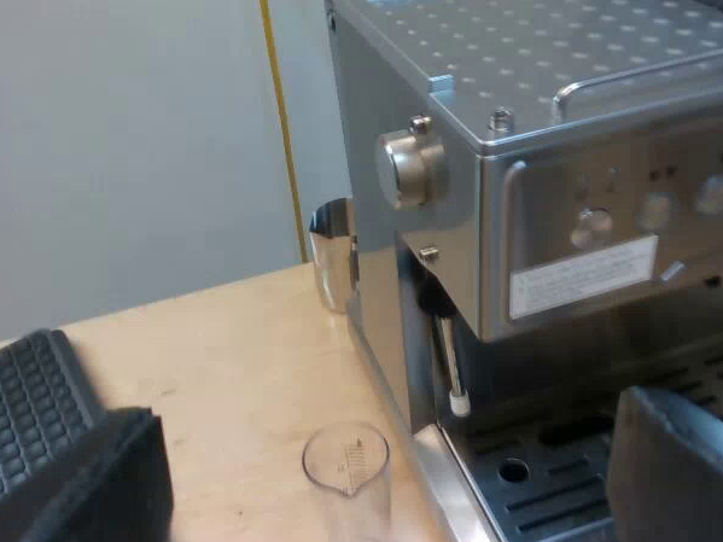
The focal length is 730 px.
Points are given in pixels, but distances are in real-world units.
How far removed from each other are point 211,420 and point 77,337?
198mm

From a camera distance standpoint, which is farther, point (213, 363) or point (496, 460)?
point (213, 363)

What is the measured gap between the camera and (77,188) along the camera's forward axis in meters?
1.30

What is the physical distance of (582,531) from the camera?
0.44 meters

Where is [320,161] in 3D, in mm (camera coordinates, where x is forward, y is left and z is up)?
(1414, 79, 212)

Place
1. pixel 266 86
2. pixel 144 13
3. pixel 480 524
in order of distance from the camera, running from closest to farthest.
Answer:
pixel 480 524, pixel 144 13, pixel 266 86

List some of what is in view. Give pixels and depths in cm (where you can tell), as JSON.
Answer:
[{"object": "espresso machine", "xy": [553, 162], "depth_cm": 28.1}, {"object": "clear measuring glass", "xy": [349, 462]}, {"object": "small metal jug", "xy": [333, 251], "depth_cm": 67.9}]

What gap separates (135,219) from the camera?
1.36 meters

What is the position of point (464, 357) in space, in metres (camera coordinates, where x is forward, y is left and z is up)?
(0.487, -0.069, -0.058)

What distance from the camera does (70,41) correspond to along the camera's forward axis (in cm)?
118.2

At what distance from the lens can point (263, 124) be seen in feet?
4.40

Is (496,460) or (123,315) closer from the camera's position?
(496,460)

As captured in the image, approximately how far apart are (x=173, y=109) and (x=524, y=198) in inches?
43.08

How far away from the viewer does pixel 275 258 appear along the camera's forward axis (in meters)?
1.51

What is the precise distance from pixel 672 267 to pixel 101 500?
30.1 cm

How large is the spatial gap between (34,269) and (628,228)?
1.26m

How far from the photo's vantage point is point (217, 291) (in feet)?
2.51

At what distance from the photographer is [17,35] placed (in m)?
1.16
